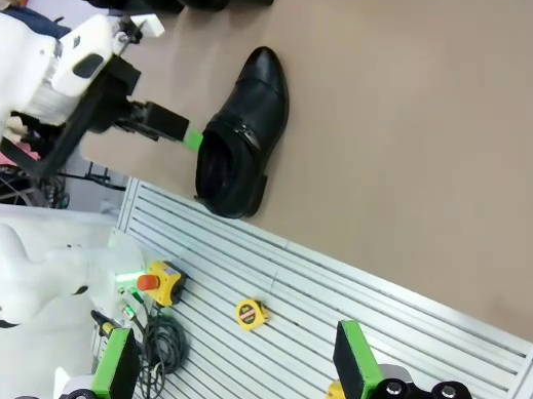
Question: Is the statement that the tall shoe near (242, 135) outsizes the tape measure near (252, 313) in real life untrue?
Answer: no

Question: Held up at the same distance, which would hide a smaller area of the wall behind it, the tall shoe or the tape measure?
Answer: the tape measure

